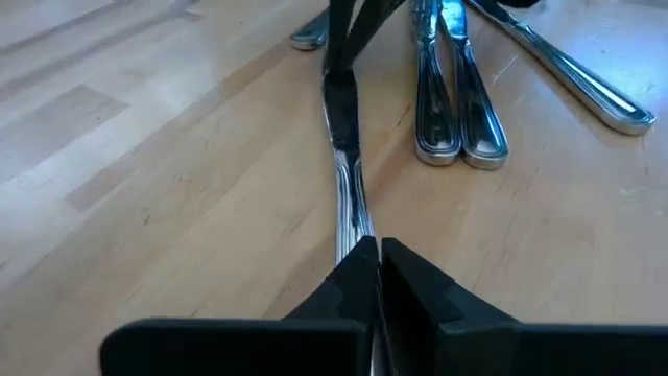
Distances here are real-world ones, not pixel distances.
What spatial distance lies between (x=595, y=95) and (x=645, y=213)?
0.072 m

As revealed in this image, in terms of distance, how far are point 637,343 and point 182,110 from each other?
0.613 ft

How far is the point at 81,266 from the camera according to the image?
0.402 feet

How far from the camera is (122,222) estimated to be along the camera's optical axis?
0.134 m

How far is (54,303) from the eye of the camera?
114 millimetres

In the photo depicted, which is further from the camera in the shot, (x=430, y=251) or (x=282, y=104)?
(x=282, y=104)

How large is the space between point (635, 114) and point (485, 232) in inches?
4.26

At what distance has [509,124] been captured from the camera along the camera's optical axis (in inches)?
6.71

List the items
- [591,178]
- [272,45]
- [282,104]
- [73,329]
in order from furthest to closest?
[272,45]
[282,104]
[591,178]
[73,329]

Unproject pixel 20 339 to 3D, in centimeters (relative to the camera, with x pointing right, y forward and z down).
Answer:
(-10.1, 10.7, 4.7)

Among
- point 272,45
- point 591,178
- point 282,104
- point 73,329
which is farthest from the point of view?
point 272,45

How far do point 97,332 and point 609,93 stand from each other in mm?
248

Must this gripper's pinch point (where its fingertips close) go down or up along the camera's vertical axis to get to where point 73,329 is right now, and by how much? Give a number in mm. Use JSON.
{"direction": "down", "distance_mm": 26}

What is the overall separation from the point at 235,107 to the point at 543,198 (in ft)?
0.492

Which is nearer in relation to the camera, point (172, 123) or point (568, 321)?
point (568, 321)

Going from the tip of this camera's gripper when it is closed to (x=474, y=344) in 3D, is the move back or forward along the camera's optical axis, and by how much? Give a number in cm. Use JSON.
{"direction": "back", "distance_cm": 6.9}

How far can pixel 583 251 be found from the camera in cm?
12.4

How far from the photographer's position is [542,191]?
14.3 cm

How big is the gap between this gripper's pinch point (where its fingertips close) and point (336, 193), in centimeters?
3.7

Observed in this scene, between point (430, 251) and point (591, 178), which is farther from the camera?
point (591, 178)

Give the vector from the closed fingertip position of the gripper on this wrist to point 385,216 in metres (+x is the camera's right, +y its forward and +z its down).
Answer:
(0.009, 0.026, -0.009)

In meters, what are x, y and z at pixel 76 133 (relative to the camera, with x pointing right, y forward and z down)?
(-0.129, 0.166, -0.029)

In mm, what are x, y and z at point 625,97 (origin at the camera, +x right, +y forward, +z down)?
(148, 171, -48)

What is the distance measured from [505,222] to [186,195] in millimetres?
130

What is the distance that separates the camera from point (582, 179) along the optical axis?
14.6 cm

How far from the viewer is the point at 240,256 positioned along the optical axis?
4.85 inches

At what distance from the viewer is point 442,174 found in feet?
0.492
